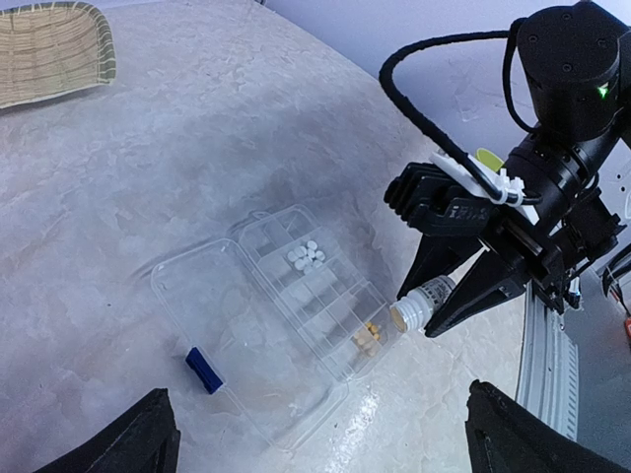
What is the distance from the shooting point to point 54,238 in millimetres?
179

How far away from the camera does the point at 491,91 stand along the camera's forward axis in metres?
0.57

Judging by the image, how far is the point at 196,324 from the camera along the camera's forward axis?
0.20 meters

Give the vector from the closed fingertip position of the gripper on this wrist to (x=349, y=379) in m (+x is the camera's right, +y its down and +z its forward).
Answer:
(0.021, 0.045, 0.126)

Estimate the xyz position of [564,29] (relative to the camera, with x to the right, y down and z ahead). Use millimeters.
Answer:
(125, -105, 122)

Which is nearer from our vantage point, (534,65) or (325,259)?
(534,65)

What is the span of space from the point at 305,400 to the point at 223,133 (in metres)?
0.24

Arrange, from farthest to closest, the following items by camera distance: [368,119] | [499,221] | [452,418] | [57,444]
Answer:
[368,119] > [452,418] > [499,221] > [57,444]

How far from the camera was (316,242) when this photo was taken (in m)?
0.28

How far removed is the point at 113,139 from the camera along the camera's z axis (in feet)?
0.81

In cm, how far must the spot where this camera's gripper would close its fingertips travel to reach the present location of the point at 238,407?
10.6

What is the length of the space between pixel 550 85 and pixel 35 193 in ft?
1.04

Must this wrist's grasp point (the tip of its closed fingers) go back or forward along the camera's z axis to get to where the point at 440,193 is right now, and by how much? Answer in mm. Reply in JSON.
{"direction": "forward", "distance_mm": 55}

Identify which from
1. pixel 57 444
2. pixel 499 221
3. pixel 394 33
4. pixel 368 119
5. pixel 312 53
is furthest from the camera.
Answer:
pixel 394 33

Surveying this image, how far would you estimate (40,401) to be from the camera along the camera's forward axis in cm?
12.6

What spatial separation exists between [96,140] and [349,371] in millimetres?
264

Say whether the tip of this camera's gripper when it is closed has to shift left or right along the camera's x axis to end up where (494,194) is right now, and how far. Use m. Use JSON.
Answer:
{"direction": "right", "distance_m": 0.079}

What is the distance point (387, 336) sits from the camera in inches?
10.15

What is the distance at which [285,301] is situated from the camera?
9.28 inches

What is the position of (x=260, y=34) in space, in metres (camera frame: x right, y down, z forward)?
(-0.092, -0.331, 0.501)

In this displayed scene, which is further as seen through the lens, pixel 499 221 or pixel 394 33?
pixel 394 33

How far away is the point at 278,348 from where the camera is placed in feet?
0.70

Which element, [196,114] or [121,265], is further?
[196,114]

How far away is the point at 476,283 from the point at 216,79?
34.1cm

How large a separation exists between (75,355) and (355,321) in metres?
0.19

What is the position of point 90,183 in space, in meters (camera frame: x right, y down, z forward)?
(-0.164, -0.039, 0.214)

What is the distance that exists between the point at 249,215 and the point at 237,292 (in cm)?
6.9
